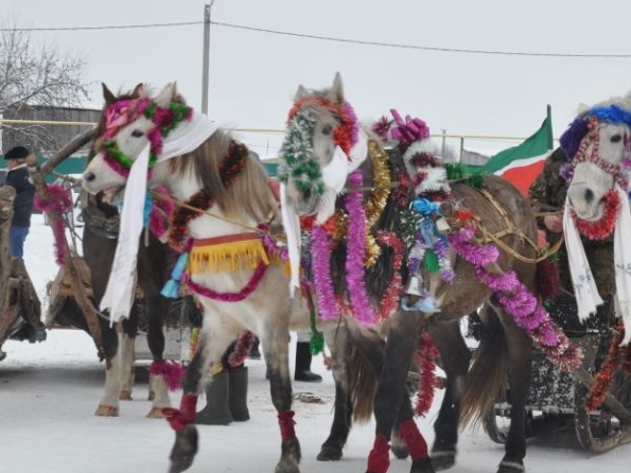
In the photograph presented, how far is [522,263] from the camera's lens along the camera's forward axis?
7.33 metres

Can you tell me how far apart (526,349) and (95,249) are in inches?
142

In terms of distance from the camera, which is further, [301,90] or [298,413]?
[298,413]

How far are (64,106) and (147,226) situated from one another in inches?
1124

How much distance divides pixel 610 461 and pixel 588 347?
862 mm

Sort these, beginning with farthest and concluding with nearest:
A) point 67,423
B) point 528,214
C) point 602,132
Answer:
point 67,423 → point 528,214 → point 602,132

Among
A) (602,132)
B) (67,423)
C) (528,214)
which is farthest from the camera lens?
(67,423)

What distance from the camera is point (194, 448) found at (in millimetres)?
6925

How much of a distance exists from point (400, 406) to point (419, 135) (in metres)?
1.61

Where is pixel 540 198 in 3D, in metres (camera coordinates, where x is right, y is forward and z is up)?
(1.54, 7.90, 0.26)

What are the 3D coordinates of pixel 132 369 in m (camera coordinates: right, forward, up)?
(-1.56, 9.93, -1.14)

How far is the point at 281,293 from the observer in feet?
22.5

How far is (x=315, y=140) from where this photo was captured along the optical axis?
6.24 metres

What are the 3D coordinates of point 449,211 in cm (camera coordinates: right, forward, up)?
(78, 670, 14)

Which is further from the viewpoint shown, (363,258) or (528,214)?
(528,214)

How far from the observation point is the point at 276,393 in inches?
271

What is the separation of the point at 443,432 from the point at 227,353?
1585 millimetres

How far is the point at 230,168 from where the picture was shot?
6.97 metres

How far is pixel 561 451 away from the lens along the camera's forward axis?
8326mm

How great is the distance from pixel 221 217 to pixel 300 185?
0.85 m

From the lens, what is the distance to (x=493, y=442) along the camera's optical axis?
8.61 m

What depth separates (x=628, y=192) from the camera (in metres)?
6.25
